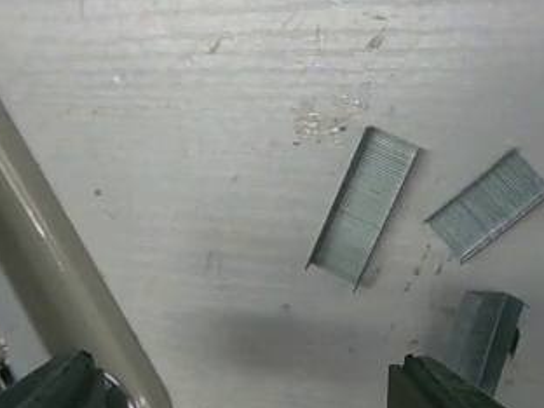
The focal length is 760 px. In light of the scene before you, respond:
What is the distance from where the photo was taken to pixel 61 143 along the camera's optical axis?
0.193 meters

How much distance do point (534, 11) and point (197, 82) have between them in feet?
0.247

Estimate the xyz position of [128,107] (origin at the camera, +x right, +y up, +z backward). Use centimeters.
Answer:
(-3.5, 2.3, -18.7)

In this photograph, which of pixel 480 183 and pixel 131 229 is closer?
pixel 480 183

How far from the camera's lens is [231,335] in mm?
189

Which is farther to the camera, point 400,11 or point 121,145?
point 121,145

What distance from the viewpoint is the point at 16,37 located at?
7.53 inches

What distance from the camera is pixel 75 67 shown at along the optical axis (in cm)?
18.9

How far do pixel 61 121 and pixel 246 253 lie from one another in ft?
0.188

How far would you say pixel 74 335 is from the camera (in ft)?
0.624

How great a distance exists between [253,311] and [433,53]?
73mm

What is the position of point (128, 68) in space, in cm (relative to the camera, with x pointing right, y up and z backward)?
(-3.5, 3.2, -18.5)

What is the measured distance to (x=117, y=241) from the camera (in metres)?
0.193

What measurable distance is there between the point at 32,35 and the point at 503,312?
0.130 m

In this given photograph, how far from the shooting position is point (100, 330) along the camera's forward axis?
0.191 m

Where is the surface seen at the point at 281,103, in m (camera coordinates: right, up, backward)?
(0.002, 0.023, -0.177)

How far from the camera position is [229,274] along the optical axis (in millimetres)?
187

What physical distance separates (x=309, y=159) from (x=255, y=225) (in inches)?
0.82

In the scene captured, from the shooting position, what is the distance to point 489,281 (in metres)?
0.171

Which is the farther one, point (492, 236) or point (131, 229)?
point (131, 229)

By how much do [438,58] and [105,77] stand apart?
7.9 cm
